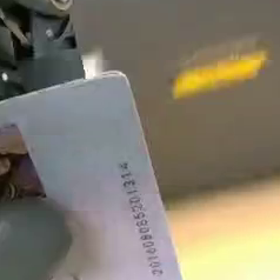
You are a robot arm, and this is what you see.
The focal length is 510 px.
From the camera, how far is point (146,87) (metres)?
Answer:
0.449 m
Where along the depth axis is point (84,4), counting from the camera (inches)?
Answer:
16.4 in
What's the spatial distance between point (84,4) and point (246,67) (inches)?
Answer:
5.8 in
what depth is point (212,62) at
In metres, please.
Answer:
0.447 m
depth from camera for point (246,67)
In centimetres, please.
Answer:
45.1 cm
